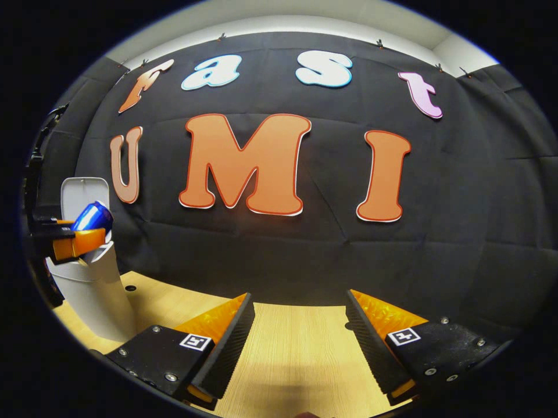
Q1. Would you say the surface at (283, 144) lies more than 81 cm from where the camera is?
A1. no

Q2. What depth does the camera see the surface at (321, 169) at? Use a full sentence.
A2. Along the camera's viewing axis, the surface at (321, 169) is 45.6 cm out.

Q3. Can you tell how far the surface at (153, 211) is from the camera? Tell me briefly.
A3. The surface at (153, 211) is at a depth of 50.7 cm.

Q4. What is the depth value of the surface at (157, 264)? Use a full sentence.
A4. The range from the camera to the surface at (157, 264) is 54.8 cm.

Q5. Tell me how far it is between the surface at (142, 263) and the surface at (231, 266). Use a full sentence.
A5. Taking depth into account, the surface at (142, 263) and the surface at (231, 266) are 39.7 cm apart.

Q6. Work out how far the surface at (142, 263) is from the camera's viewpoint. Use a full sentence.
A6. Looking through the camera, the surface at (142, 263) is about 55.4 cm away.

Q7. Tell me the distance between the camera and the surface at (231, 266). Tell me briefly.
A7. The camera depth at the surface at (231, 266) is 52.0 cm.

